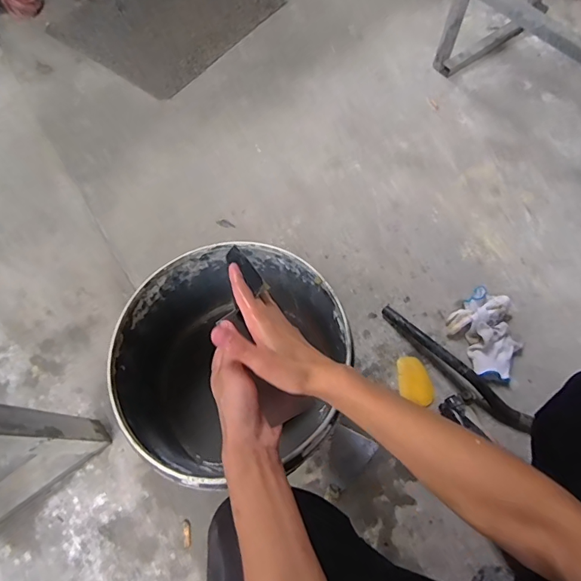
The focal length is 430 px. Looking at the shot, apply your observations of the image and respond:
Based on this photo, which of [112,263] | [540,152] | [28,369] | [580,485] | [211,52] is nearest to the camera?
[580,485]

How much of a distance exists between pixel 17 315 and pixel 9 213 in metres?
0.266

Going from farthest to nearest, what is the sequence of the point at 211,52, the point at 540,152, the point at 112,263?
the point at 211,52
the point at 540,152
the point at 112,263

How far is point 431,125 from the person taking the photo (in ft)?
3.692

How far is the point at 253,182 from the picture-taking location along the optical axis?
106.4 centimetres

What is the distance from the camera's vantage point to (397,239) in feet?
3.270

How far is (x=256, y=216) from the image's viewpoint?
102.6cm

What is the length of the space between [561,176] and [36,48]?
1.462 metres

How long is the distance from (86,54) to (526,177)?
48.88 inches

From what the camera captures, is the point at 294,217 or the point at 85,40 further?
the point at 85,40

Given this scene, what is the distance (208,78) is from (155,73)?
149 millimetres

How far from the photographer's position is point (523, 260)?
96.4 cm

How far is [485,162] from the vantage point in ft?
3.496

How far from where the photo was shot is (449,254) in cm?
97.6

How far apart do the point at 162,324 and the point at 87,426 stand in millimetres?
261

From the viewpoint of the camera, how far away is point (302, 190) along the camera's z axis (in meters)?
1.054

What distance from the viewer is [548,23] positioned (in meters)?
0.908

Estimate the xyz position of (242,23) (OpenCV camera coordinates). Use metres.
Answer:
(-0.141, -0.796, 1.274)

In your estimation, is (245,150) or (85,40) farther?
(85,40)

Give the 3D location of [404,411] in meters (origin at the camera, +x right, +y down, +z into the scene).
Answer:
(0.108, 0.114, 0.405)

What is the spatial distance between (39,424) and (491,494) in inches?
24.28

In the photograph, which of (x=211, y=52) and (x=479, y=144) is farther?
(x=211, y=52)

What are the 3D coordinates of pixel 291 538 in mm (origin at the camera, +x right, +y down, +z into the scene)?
(1, 221, 381)
